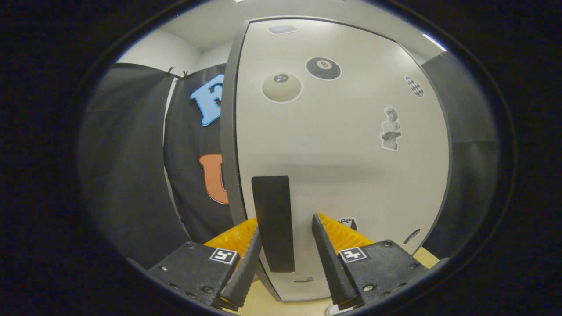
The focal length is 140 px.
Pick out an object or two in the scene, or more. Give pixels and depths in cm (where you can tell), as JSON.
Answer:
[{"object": "black upright handle", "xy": [272, 219], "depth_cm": 11.7}, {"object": "shoe cabinet door", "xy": [342, 175], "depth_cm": 14.7}, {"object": "dark panel", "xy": [470, 153]}]

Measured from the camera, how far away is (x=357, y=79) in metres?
0.144

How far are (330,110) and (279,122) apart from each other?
6.1 cm

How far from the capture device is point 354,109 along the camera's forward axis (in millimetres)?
145

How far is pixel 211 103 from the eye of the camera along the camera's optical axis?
2.423 ft

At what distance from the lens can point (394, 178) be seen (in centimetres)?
14.8

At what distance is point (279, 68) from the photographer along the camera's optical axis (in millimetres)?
146

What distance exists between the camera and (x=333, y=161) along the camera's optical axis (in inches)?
5.78

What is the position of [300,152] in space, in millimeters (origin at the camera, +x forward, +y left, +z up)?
(147, -17, 9)

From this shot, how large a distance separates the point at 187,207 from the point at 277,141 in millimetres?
975

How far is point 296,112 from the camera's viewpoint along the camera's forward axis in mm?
146

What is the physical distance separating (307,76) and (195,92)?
3.238ft

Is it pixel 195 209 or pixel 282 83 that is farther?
pixel 195 209

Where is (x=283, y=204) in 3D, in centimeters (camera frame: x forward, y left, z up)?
(11.7, 0.1, -4.5)

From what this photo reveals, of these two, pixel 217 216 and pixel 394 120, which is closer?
pixel 394 120

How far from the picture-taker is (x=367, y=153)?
0.146m

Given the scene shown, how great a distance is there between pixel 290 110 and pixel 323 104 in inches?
1.54

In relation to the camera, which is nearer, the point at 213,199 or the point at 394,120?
the point at 394,120
